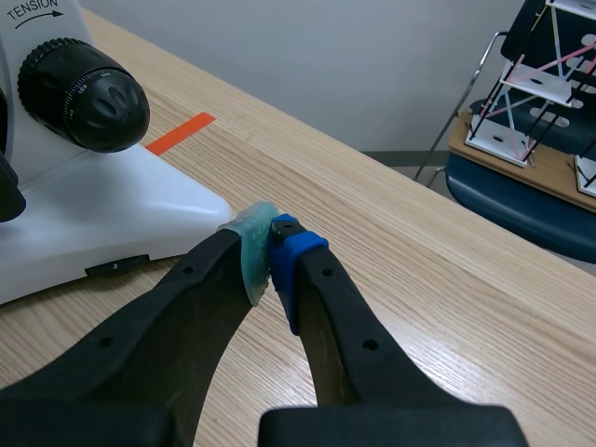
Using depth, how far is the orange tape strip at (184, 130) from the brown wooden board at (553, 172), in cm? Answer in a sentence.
Going straight from the orange tape strip at (184, 130) to the brown wooden board at (553, 172) covers 104.3 cm.
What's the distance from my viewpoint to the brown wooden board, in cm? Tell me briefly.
The brown wooden board sits 102.0 cm from the camera.
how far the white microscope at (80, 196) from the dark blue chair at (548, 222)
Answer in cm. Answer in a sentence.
The real-world distance between the white microscope at (80, 196) and the dark blue chair at (548, 222) is approximately 104.0 cm.
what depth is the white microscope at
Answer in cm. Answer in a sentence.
Relative to the camera, the white microscope sits at a depth of 25.0 cm.
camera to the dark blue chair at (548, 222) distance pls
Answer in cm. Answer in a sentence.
The dark blue chair at (548, 222) appears at a camera distance of 93.0 cm.
